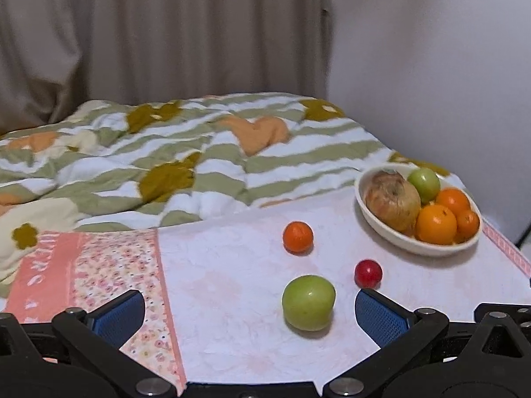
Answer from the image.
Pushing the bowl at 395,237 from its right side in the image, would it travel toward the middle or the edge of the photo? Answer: The middle.
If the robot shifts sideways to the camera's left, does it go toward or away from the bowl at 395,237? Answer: Away from.
